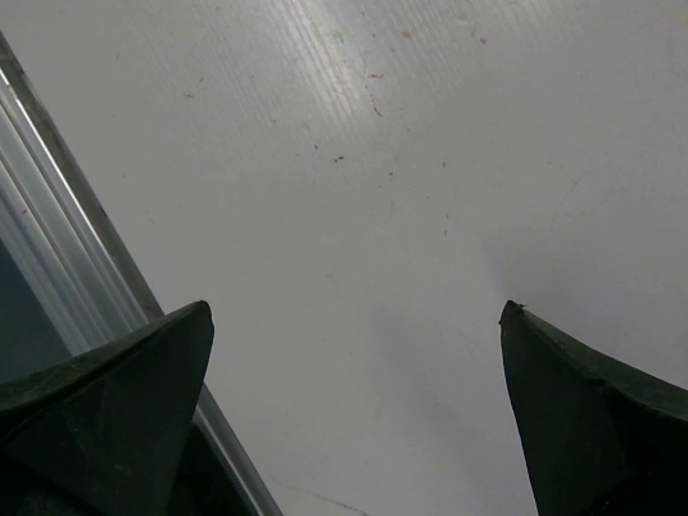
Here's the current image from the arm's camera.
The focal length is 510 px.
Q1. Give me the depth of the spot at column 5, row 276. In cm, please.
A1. 42.9 cm

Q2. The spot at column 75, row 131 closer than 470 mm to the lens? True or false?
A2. true

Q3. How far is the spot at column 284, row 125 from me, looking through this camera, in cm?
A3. 31.0 cm

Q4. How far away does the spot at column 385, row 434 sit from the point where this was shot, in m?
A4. 0.345 m

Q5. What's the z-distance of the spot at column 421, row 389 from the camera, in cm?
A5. 32.6 cm

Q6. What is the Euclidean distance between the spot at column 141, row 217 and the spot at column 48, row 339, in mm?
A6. 156 mm

